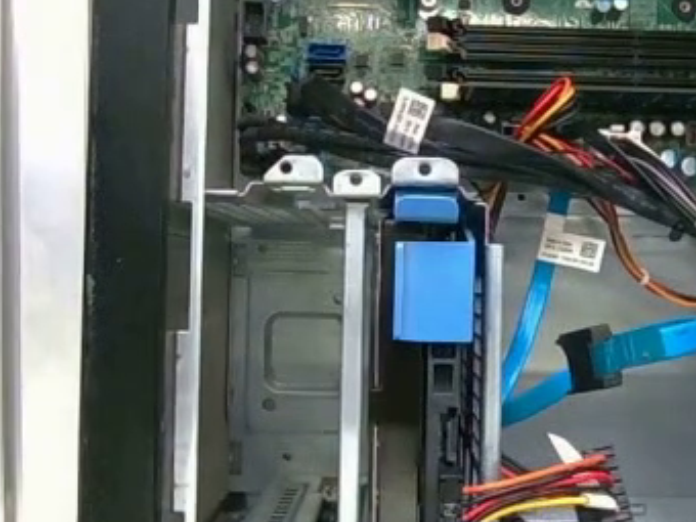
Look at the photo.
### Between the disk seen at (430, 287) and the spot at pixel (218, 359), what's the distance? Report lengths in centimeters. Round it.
16 centimeters

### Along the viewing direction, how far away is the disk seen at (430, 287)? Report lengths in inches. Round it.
8 inches

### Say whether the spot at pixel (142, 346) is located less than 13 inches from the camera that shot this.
Yes

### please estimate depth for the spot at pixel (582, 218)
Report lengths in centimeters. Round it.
36 centimeters

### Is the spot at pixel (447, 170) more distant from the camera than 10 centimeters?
Yes

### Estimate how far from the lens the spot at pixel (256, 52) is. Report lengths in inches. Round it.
14 inches

